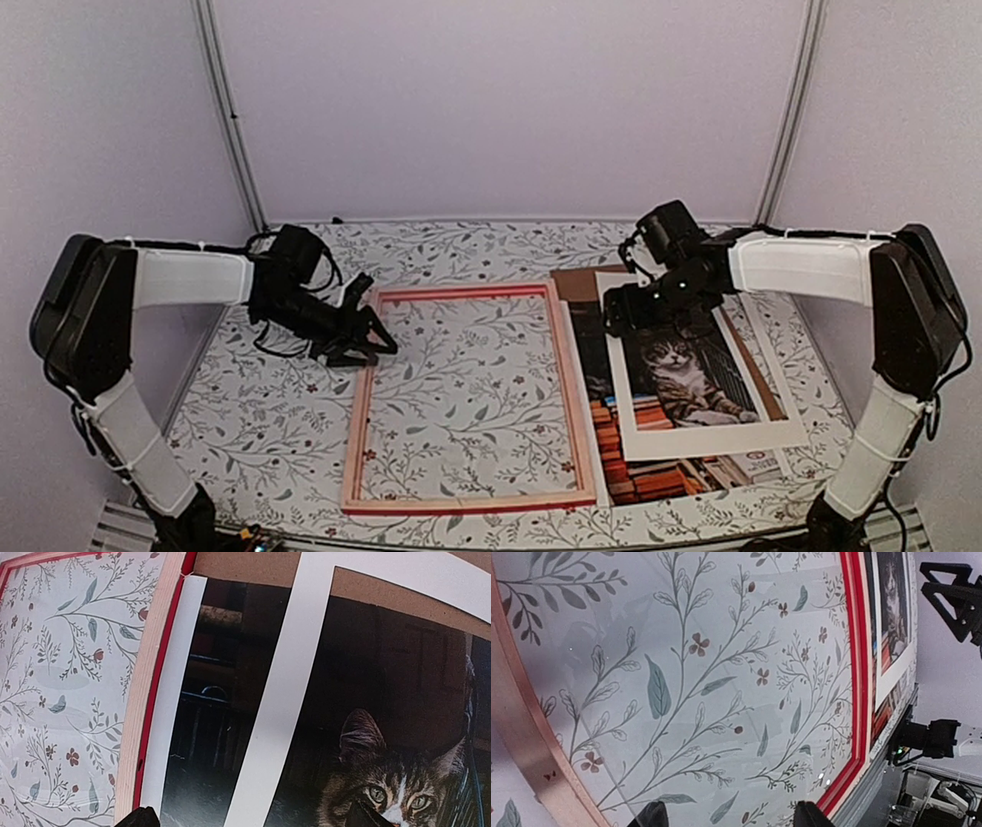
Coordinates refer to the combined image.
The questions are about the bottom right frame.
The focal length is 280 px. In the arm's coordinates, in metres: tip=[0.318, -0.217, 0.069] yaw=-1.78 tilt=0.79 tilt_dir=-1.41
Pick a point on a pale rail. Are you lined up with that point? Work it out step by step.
Pale rail: pixel (509, 702)
Where the gripper would land if it went straight down: (642, 751)
Offset right in the picture ~ -0.062 m
Offset up in the picture ~ 0.044 m
Picture right, in the arm's axes = (cos(yaw), sin(yaw)) = (cos(-1.78), sin(-1.78)) = (-0.208, -0.978)
Picture up, in the arm's axes = (-sin(yaw), cos(yaw)) = (0.978, -0.208)
Move = offset right * picture right + offset up * picture up = -0.062 * (-0.208, -0.978) + 0.044 * (0.978, -0.208) = (0.056, 0.051) m
Goal = tip + move = (0.318, -0.217) + (0.056, 0.051) = (0.374, -0.166) m
Distance to move = sqrt(0.056**2 + 0.051**2) = 0.076 m
Lined up (within 0.02 m)? 0.076 >= 0.02, so no
